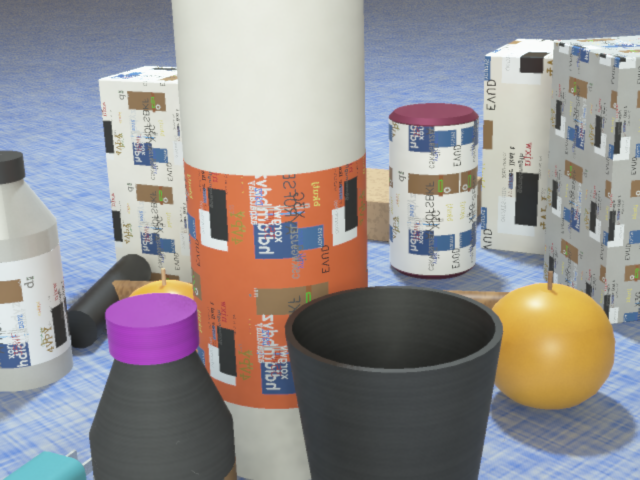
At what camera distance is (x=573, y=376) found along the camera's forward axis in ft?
1.71

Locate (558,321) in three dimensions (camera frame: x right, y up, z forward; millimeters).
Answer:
(124, -42, 522)

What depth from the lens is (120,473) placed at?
1.069 ft

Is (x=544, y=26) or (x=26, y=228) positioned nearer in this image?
(x=26, y=228)

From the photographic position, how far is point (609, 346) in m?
0.53

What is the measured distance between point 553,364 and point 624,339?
140 millimetres

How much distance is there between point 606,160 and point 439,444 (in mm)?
311

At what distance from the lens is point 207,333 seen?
485 millimetres

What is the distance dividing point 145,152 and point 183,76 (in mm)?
282

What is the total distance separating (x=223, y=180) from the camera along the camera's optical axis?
449mm

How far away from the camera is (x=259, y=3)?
1.374 ft

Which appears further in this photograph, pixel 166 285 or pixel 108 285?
pixel 108 285

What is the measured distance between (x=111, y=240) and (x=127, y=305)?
21.19 inches

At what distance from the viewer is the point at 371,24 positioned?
2.35m

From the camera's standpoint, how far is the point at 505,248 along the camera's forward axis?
804mm

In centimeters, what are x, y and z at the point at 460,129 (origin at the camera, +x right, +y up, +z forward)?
(10.0, 7.9, 71.3)

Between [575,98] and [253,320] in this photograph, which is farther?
[575,98]
